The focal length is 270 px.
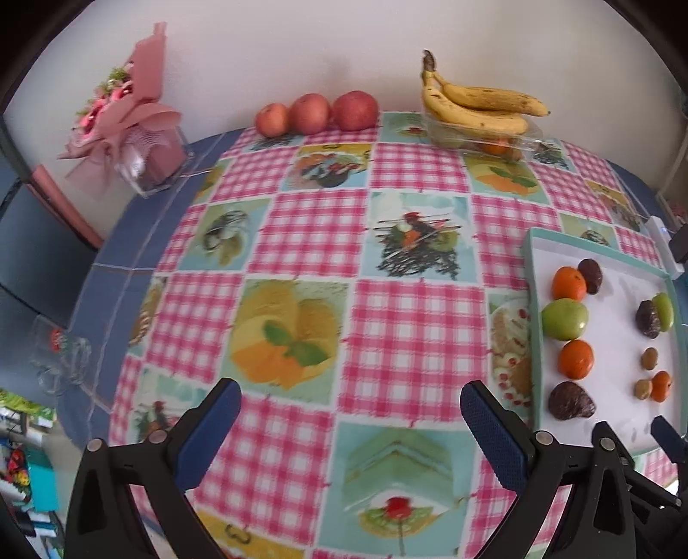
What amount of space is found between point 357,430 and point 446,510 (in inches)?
3.93

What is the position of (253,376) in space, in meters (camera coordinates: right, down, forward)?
(-0.084, 0.065, 0.217)

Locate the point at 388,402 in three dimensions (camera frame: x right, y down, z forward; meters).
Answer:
(0.031, 0.077, 0.193)

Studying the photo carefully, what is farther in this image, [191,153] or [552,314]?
[191,153]

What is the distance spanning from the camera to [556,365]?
17.6 centimetres

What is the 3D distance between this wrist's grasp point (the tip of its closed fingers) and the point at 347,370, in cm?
8.1

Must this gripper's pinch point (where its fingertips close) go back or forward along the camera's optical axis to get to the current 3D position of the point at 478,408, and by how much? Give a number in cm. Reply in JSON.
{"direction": "back", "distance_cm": 4.3}

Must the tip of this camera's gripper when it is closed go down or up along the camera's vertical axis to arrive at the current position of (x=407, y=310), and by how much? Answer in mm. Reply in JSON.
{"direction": "up", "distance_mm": 28}

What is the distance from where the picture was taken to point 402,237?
0.848 feet

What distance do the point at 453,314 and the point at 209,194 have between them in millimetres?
380

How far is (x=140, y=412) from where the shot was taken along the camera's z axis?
0.21 m

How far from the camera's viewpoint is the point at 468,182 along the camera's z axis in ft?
0.90

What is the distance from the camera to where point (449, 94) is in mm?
262

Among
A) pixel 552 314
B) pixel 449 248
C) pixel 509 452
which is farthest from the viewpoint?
pixel 449 248

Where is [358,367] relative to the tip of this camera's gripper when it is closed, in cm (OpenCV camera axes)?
(0.8, 1.7, 7.8)

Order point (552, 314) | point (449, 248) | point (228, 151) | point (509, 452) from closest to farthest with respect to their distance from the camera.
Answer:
point (509, 452) < point (552, 314) < point (449, 248) < point (228, 151)

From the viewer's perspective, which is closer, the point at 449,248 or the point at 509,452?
the point at 509,452

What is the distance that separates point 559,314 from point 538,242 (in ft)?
0.31

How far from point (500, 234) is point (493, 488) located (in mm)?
246

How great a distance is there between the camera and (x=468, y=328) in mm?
209

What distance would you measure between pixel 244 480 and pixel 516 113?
54.7 centimetres

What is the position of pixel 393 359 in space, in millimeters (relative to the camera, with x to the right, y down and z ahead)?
(36, 45, 208)

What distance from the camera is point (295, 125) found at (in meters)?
0.36

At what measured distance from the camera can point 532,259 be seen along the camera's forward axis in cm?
19.4

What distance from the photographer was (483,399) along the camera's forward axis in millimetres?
87

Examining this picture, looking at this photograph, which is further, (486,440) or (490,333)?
(490,333)

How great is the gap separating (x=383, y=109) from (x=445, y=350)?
0.44m
